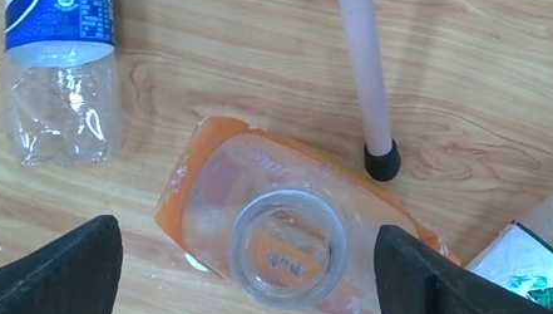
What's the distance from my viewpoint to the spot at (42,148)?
28.6 centimetres
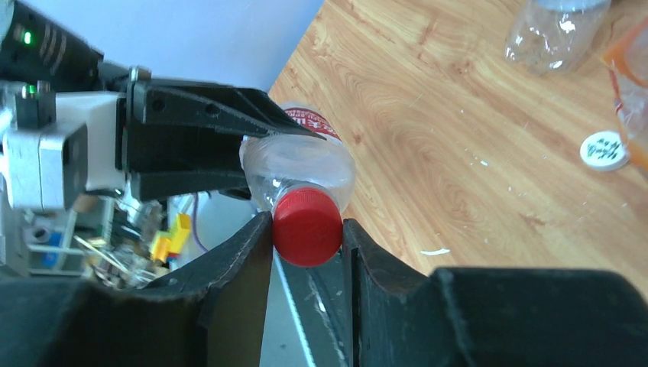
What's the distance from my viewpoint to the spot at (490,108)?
34.5 centimetres
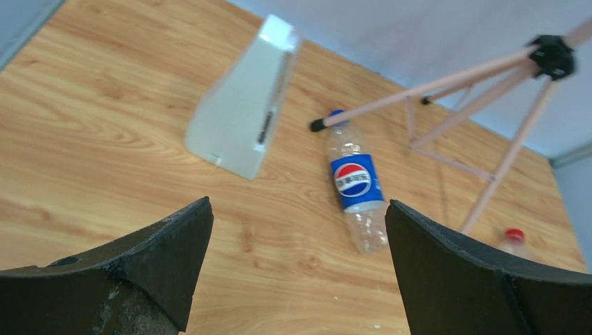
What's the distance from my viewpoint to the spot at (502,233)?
60.2 centimetres
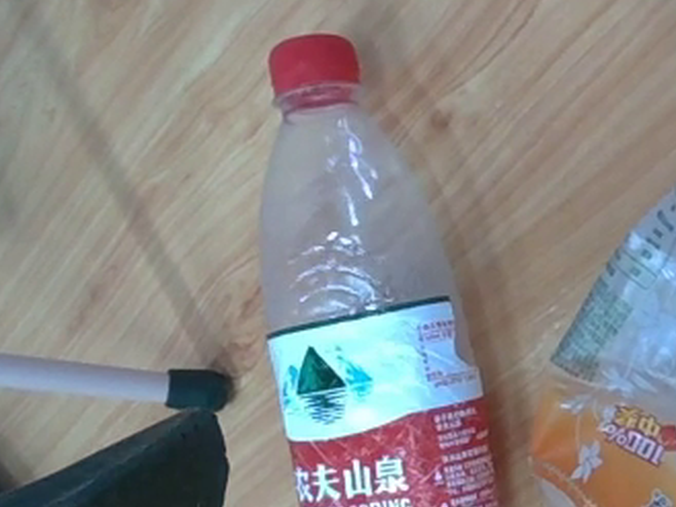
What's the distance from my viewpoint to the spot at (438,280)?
30.3 centimetres
